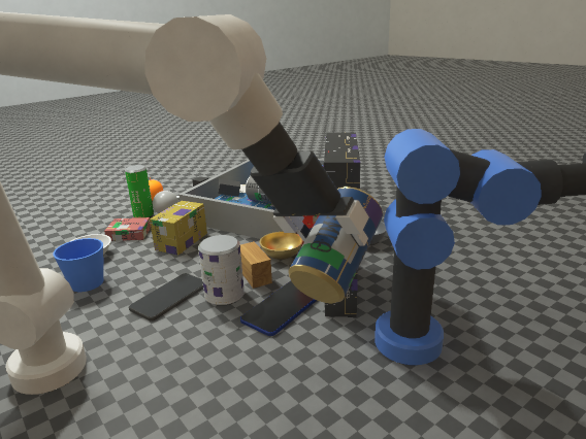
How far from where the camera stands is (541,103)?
7.750 ft

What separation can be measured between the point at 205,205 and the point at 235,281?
34.8 cm

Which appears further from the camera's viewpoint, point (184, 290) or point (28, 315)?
point (184, 290)

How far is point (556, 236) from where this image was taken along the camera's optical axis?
41.37 inches

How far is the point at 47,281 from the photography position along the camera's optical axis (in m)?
0.656

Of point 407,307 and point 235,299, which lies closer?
point 407,307

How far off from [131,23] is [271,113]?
144 mm

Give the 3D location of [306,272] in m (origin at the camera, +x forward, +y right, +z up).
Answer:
(0.483, 0.014, -0.054)

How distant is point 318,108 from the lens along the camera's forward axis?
246.1cm

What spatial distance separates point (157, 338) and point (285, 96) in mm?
2293

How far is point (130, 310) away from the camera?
83.5 cm

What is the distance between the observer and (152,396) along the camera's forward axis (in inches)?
25.61

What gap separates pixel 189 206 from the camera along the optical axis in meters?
1.077

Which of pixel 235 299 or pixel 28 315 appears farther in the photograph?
pixel 235 299

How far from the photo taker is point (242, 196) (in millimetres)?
1217

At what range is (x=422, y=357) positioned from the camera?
0.682 m

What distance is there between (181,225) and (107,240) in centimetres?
18.0

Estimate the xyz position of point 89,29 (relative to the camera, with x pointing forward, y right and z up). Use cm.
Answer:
(40.6, -17.8, 16.6)

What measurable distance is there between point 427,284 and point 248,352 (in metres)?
0.290

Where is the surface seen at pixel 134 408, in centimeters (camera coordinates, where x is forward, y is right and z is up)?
(63.1, -21.4, -25.6)

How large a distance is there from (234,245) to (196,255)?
0.236 meters
